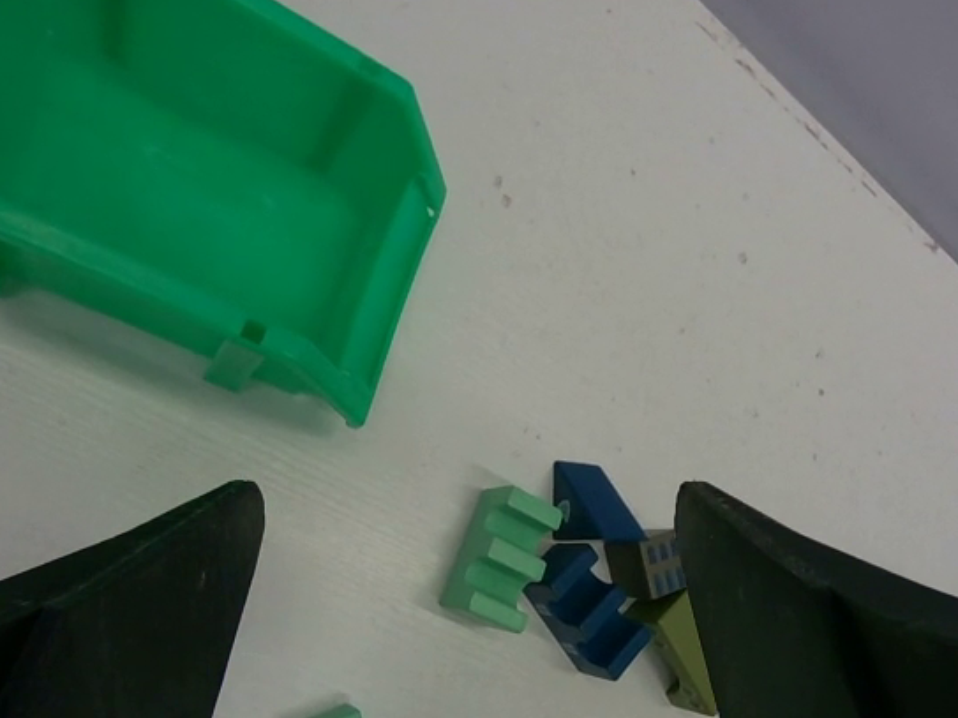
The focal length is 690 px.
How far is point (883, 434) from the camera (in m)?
0.504
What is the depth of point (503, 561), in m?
0.303
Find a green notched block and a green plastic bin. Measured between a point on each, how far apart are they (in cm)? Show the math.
Green notched block: pixel (498, 565), depth ≈ 30.6 cm
Green plastic bin: pixel (177, 159), depth ≈ 29.2 cm
Difference across the image ≈ 22.3 cm
Depth difference = 30.6 - 29.2 = 1.4 cm
Distance = √(difference across the image² + depth difference²) = √(22.3² + 1.4²) = 22.3 cm
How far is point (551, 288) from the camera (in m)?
0.378
